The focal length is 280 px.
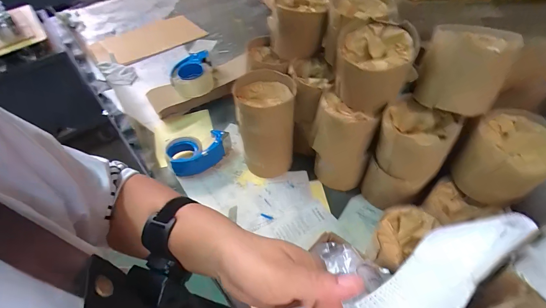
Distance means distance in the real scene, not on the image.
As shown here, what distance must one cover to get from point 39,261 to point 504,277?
469 mm

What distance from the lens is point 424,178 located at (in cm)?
50.5

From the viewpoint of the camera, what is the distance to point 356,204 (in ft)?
1.978

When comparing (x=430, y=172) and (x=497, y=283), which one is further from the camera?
(x=430, y=172)

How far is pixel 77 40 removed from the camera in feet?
4.118

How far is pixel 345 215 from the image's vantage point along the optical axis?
23.51 inches

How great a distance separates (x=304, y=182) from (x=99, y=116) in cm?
157.5

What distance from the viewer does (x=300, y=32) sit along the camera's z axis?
1.927ft

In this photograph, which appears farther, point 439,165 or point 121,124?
point 121,124

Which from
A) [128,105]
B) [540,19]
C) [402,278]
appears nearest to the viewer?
[402,278]

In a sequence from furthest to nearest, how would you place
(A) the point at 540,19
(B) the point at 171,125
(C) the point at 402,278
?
(B) the point at 171,125
(A) the point at 540,19
(C) the point at 402,278

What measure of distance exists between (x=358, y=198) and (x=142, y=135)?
569 millimetres

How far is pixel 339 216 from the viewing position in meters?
0.588

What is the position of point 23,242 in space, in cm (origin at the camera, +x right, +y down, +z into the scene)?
(-14.1, 5.0, 15.8)

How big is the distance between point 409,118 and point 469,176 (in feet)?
0.436

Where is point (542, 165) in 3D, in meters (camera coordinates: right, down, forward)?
(0.383, 0.017, 0.396)

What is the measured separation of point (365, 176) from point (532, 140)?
270mm

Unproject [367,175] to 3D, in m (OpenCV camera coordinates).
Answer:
(0.198, 0.045, 0.588)

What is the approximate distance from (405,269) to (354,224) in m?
0.185

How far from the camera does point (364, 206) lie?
1.953 feet

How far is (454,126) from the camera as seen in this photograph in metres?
0.445

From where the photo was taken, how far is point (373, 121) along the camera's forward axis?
1.611 ft
